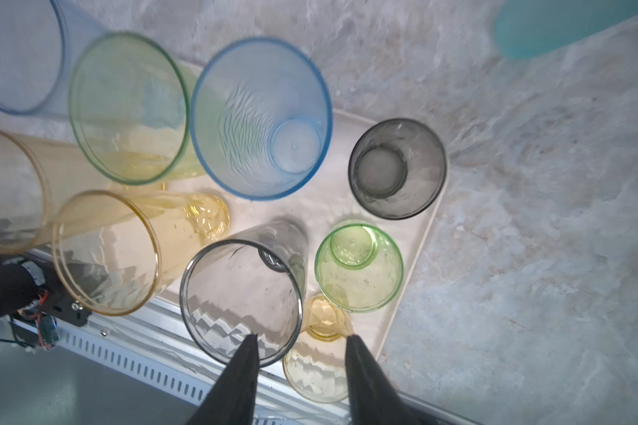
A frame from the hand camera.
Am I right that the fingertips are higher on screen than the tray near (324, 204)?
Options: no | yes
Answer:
no
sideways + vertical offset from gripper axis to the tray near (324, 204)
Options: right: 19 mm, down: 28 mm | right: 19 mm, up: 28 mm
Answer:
right: 19 mm, down: 28 mm
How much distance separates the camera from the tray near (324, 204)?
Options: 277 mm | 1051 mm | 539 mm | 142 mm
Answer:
277 mm
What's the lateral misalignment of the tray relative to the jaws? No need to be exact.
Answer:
Right: 19 mm
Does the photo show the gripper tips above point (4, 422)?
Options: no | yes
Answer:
yes
